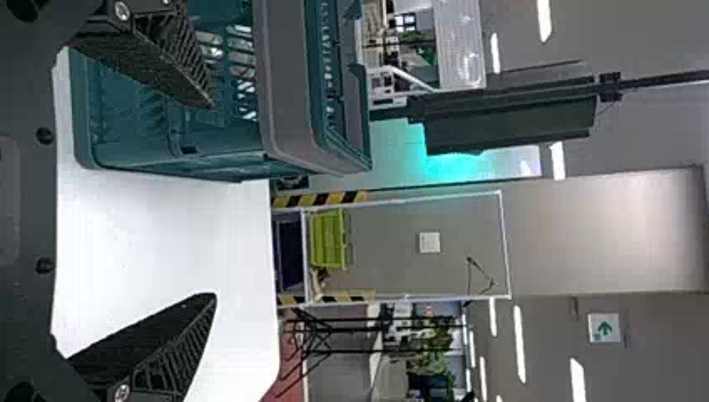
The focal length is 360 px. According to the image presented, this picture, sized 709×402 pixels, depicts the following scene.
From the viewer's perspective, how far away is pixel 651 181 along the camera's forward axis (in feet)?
6.818

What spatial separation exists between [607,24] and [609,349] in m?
2.672

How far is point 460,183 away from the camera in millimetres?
2293

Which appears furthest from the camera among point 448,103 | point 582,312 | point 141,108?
point 582,312

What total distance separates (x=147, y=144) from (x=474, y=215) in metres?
2.113

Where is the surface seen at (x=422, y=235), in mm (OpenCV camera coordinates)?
(391, 225, 2281)

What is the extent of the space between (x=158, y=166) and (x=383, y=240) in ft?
6.464

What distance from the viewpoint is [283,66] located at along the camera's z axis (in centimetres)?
31.1

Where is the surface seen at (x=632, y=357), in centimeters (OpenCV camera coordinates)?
(206.6, 119.6, 272.2)

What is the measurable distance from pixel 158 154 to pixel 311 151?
14.3 cm

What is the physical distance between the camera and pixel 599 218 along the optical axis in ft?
6.929

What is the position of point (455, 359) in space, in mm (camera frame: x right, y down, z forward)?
(1701, 2838, 6423)

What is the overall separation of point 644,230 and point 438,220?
1.167 m

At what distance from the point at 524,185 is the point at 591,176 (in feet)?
1.246

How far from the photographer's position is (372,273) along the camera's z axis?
232.5 centimetres

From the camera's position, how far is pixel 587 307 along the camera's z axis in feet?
10.477

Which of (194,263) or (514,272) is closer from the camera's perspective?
(194,263)

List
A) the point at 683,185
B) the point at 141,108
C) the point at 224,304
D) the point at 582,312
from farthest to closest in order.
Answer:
the point at 582,312
the point at 683,185
the point at 224,304
the point at 141,108

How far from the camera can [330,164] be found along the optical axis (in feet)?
1.467

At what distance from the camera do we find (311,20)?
0.310 meters

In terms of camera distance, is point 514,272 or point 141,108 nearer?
point 141,108

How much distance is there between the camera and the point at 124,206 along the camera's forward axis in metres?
0.398
